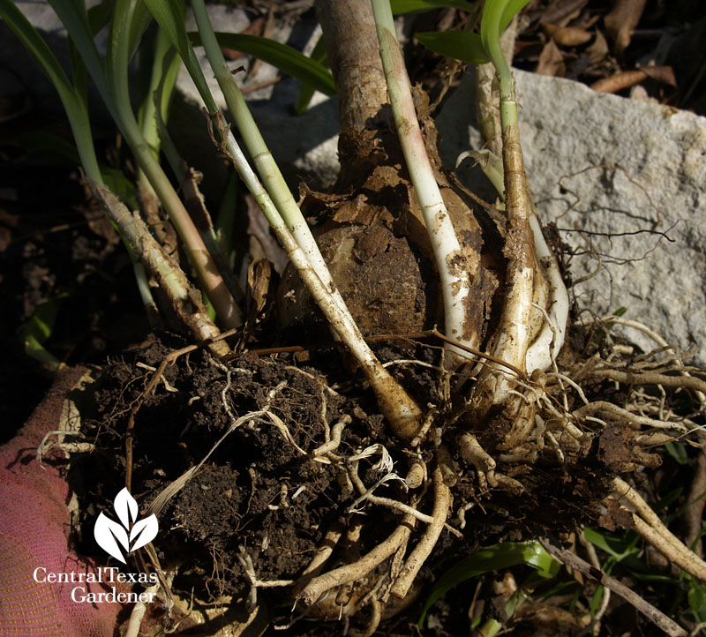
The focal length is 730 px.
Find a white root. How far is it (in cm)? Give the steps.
Position in the image: (426, 537)
Opposite edges: (400, 597), (440, 469)
Size in the image = sqrt((440 - 400)^2 + (597 - 469)^2) = 134 px
Physical size ≈ 4.5 cm
Depth = focal length * physical size / size in the image = 730 * 4.5 / 134 = 24.5 cm
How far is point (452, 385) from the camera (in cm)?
26.5
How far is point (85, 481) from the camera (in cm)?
28.7
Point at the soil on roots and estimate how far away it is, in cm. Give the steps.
Position in the image: (291, 475)
Opposite edges: (75, 461), (596, 510)
Size in the image = sqrt((596 - 75)^2 + (510 - 461)^2) = 523 px
Physical size ≈ 18.7 cm
Depth = focal length * physical size / size in the image = 730 * 18.7 / 523 = 26.1 cm
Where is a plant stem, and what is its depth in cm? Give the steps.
Position in the image: (330, 306)
Opposite edges: (216, 116), (415, 433)
Size in the image = sqrt((415 - 216)^2 + (433 - 116)^2) = 374 px
Physical size ≈ 13.0 cm
Depth = focal length * physical size / size in the image = 730 * 13.0 / 374 = 25.4 cm
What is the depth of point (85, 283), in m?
0.402
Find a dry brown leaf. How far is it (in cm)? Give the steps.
Position in the image: (634, 78)
Opposite edges: (590, 86), (673, 72)
Size in the image = sqrt((673 - 590)^2 + (86 - 72)^2) = 84 px
Physical size ≈ 4.7 cm
Depth = focal length * physical size / size in the image = 730 * 4.7 / 84 = 40.8 cm
